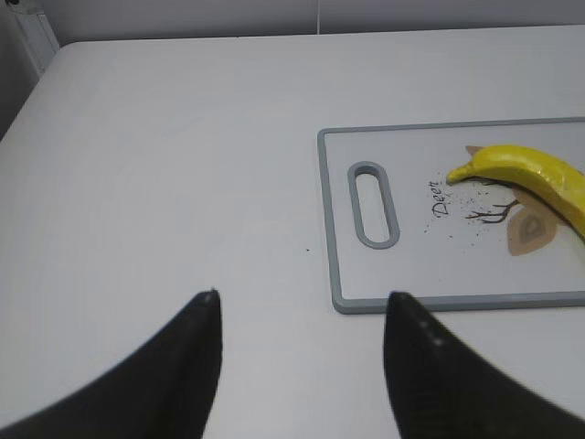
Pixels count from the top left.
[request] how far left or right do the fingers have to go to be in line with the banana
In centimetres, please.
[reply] right: 21.5
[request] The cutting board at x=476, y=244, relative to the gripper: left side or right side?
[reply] right
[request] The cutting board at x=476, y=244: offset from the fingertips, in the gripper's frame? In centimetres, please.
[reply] right: 16.0, down: 10.2, forward: 26.8
